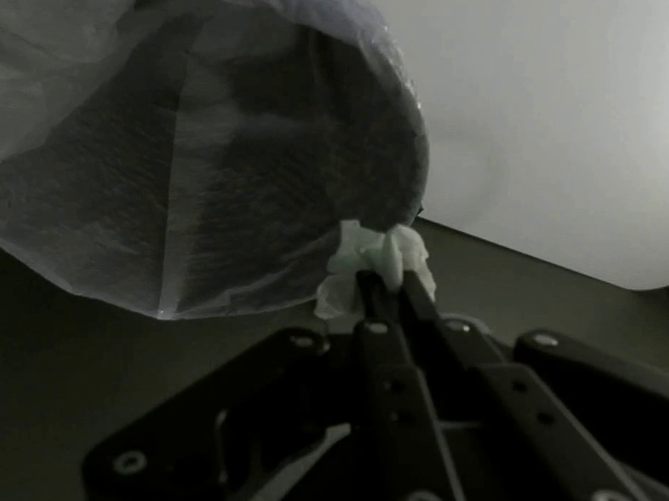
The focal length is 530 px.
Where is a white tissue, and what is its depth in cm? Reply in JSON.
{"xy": [390, 252], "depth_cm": 16.2}
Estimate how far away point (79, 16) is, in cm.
22.6
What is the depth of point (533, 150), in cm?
67.7
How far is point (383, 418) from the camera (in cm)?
8.9
